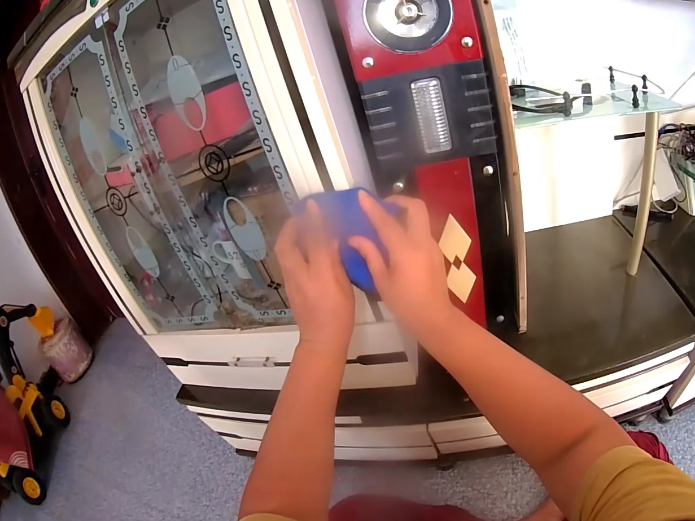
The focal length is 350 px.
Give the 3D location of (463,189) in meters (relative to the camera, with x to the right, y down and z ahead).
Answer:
(0.157, -0.096, 0.446)

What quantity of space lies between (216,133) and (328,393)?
46.6 centimetres

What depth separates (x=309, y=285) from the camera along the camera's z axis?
0.363 metres

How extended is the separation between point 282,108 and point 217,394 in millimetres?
614

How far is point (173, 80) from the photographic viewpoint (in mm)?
334

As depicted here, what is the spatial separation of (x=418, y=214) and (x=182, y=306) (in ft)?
1.825

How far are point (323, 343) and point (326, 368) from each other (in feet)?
0.096

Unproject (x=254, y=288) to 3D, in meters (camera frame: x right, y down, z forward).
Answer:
(-0.181, 0.055, 0.659)

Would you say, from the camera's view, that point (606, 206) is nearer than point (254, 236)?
No

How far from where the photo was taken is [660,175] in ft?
1.915

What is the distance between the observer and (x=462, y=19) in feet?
1.037

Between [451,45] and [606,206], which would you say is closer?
[451,45]

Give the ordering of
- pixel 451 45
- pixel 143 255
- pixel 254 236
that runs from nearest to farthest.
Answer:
1. pixel 451 45
2. pixel 254 236
3. pixel 143 255

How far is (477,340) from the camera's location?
0.336m

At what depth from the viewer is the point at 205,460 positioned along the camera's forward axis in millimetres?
903

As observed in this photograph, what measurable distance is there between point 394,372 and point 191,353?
39.2cm

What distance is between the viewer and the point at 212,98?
532 millimetres

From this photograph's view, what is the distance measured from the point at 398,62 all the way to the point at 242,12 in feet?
0.628

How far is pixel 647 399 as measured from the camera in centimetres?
51.3

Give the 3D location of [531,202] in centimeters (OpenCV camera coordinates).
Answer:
(46.0, -14.0, 77.6)

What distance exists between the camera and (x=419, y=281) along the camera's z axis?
34.2cm

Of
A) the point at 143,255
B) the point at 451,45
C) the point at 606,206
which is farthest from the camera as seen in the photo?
the point at 606,206
